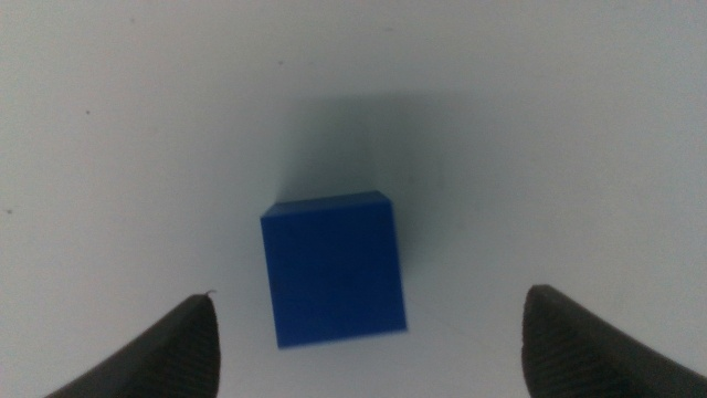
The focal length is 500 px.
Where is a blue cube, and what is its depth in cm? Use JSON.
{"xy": [334, 269], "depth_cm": 18.1}
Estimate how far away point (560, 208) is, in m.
0.240
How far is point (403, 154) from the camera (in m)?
0.232
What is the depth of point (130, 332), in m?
0.229
